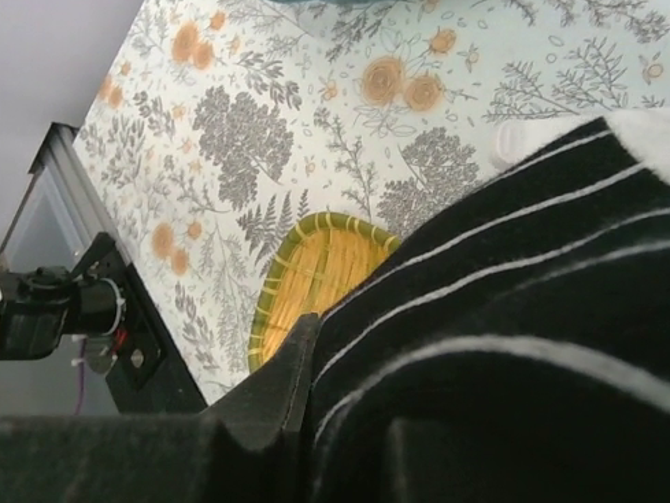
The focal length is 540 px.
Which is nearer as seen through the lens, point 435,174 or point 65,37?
point 435,174

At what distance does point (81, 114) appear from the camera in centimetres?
76.5

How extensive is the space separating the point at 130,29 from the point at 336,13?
335mm

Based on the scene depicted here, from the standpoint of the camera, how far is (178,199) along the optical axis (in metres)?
0.574

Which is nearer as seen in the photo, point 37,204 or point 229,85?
point 229,85

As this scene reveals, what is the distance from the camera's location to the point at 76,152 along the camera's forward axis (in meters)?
0.723

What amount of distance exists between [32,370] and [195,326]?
1.219 feet

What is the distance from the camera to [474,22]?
15.09 inches

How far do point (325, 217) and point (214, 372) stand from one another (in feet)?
0.695

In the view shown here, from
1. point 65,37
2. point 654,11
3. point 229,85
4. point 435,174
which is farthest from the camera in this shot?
point 65,37

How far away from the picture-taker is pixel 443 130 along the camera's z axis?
0.391m

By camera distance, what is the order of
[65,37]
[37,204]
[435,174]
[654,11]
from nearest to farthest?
1. [654,11]
2. [435,174]
3. [65,37]
4. [37,204]

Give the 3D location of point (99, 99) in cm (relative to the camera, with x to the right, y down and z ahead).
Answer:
(-30.8, -19.9, 69.9)

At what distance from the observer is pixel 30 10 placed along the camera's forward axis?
632mm

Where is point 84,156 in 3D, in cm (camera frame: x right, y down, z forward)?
(-33.3, -12.5, 70.9)

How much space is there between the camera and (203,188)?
1.808 feet

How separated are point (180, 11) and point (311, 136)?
26.7 centimetres

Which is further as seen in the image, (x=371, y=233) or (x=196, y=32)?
(x=196, y=32)

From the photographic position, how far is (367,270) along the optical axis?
402 mm

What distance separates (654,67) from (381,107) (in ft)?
0.614

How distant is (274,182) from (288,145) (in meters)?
0.035

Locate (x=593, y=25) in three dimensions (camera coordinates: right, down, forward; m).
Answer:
(0.161, -0.141, 0.334)

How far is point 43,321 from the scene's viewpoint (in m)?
0.523
